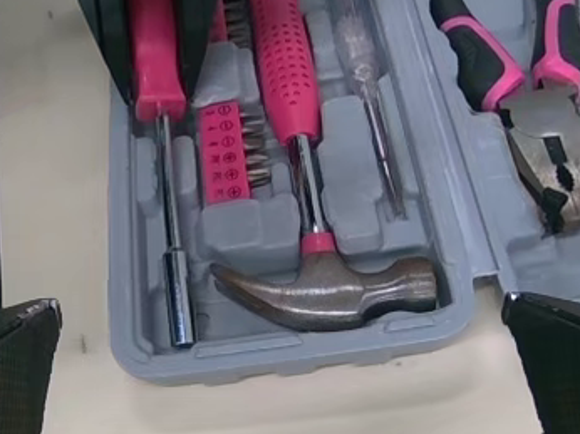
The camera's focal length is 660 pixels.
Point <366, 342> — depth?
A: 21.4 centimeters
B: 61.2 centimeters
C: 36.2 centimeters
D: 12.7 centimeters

A: 21.4 centimeters

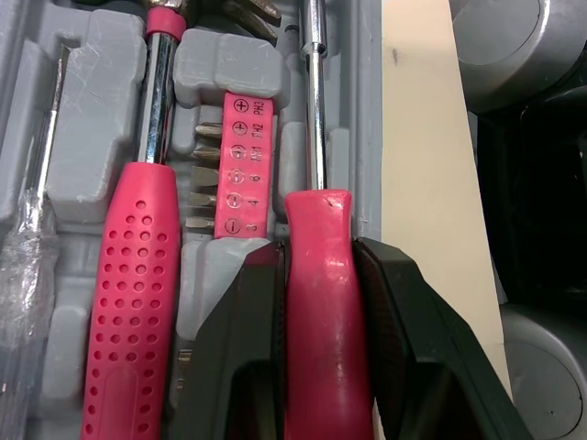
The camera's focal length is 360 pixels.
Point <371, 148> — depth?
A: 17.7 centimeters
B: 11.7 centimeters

B: 11.7 centimeters

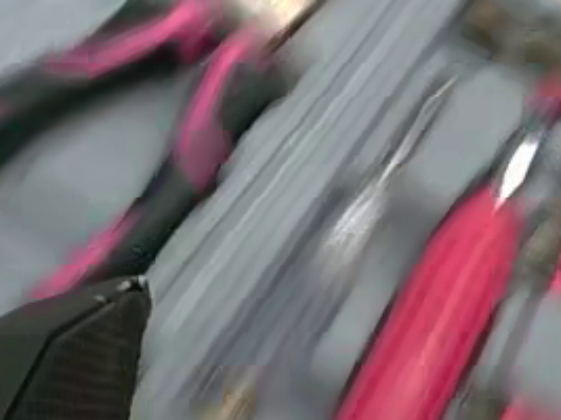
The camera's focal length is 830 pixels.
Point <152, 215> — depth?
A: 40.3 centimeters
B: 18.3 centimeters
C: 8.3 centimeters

B: 18.3 centimeters

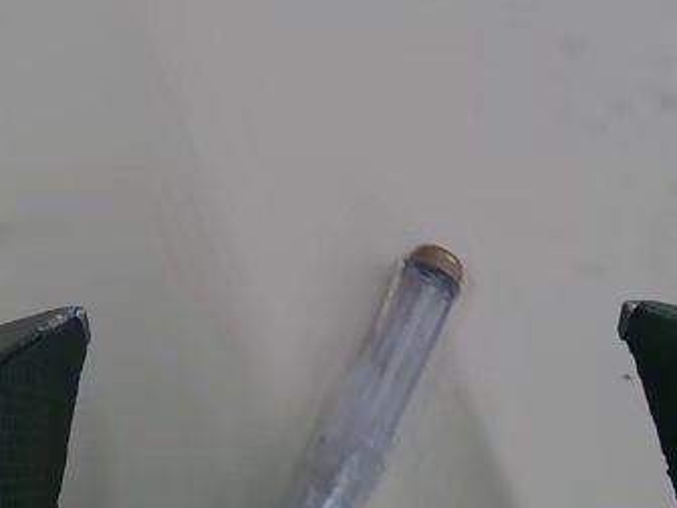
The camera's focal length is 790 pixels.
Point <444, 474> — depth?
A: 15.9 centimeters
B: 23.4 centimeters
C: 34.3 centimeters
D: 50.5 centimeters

A: 15.9 centimeters

